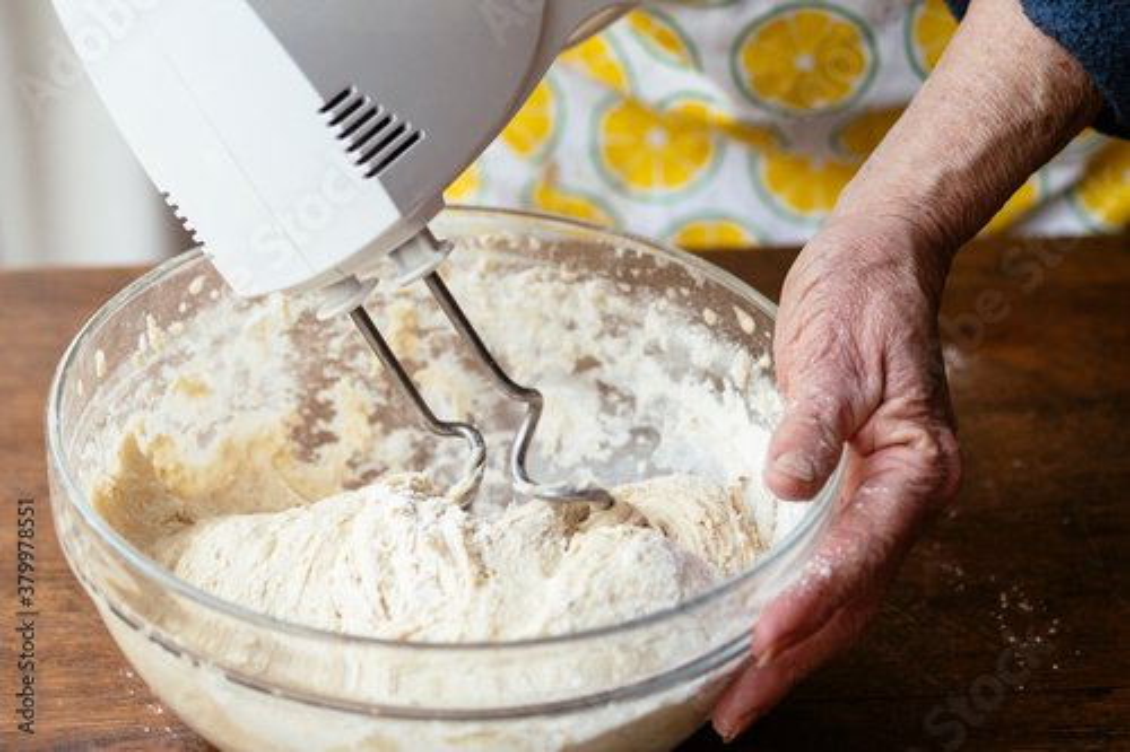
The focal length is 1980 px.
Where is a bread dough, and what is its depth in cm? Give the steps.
Location: (430, 552)
Endpoints: (100, 511), (746, 565)
Size in the image = sqrt((746 - 100)**2 + (565 - 511)**2) = 648 px
Real size ~ 22.3 cm
Distance from the camera = focal length * real size / size in the image = 1980 * 22.3 / 648 = 68.1 cm
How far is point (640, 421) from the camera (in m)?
0.81
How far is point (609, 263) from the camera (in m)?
0.80
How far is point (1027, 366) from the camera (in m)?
0.89
